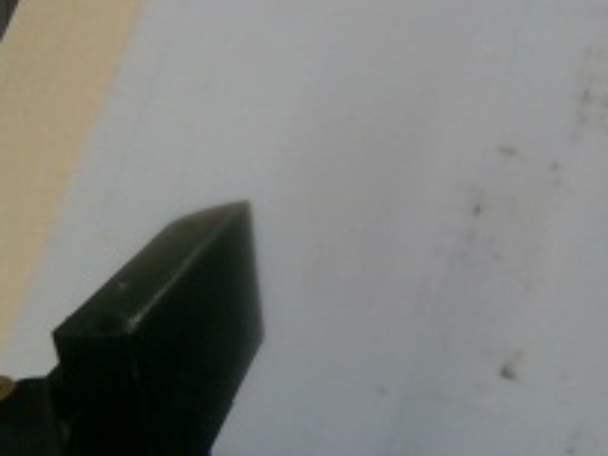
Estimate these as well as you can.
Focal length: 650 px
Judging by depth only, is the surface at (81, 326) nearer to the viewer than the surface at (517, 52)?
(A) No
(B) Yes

(B)

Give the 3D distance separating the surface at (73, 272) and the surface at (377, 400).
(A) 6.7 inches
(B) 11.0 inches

(A)

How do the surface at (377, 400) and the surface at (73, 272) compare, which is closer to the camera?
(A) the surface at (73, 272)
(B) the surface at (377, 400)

(B)

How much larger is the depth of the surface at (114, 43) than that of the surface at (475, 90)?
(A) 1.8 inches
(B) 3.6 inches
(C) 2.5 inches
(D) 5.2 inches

(B)

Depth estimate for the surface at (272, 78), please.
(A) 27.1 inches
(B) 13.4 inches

(B)

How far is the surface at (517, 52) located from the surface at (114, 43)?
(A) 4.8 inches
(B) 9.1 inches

(B)

